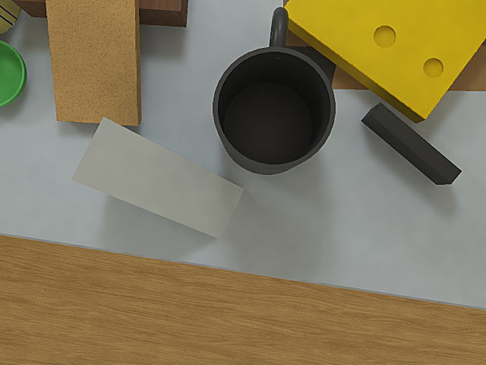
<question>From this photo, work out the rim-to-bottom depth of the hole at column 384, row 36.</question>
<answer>4 millimetres</answer>
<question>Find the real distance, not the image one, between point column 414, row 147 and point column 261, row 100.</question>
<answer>118 millimetres</answer>
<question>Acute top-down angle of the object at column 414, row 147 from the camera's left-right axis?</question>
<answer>40 degrees</answer>
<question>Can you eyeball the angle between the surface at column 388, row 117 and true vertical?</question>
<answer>90 degrees</answer>
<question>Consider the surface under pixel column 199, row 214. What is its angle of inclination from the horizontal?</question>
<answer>44 degrees</answer>
